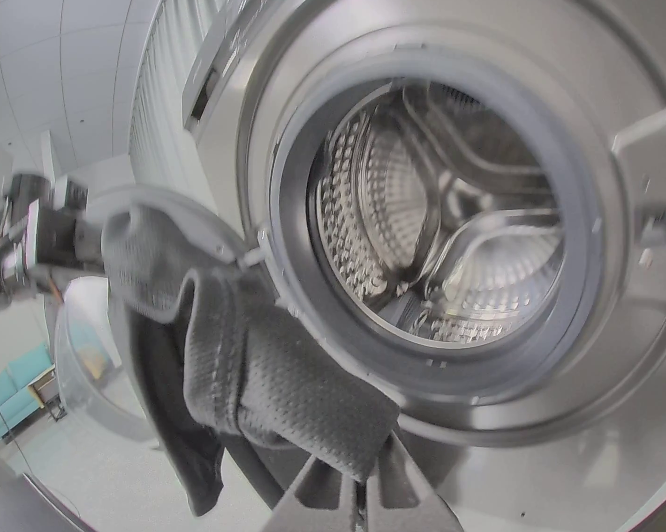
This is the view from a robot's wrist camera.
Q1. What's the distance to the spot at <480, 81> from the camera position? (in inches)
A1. That's 4.3 inches.

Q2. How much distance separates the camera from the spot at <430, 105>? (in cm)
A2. It's about 39.3 centimetres away.

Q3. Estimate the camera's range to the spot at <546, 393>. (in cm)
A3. Maybe 13.8 centimetres.

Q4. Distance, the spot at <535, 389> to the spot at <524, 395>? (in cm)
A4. I'd say 1.3 centimetres.

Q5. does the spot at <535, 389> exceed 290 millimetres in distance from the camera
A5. No.

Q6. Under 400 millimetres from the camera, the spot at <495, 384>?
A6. Yes.

